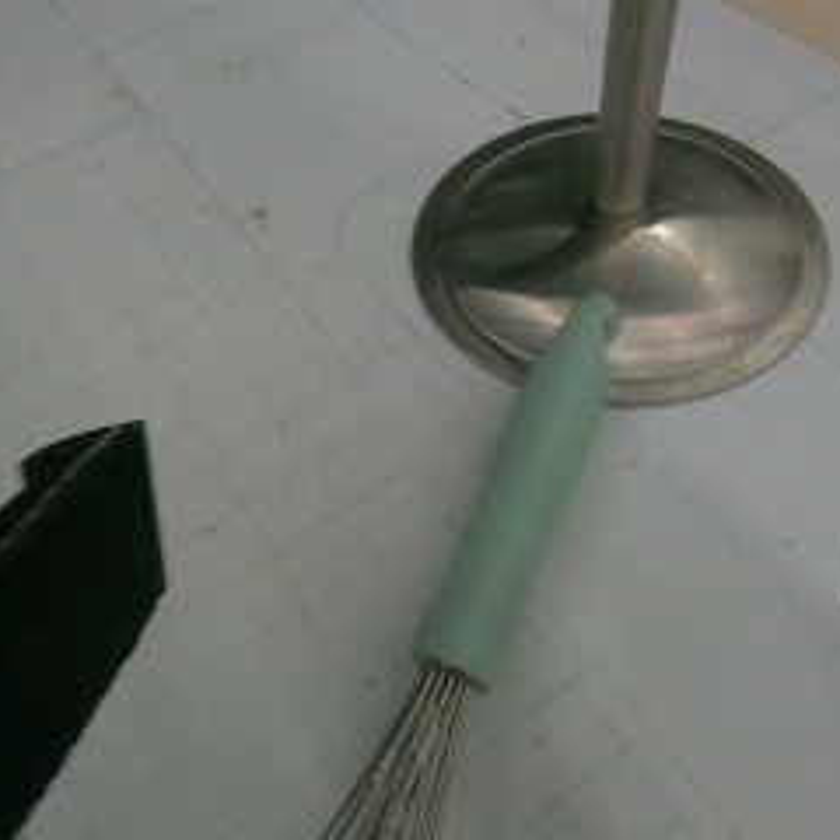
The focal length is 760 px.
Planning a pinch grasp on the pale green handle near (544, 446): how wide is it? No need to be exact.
~20 millimetres.
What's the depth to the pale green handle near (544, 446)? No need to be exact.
~206 millimetres.
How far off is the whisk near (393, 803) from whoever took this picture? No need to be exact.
~176 millimetres.
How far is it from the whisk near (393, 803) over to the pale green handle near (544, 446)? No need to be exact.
~96 millimetres.
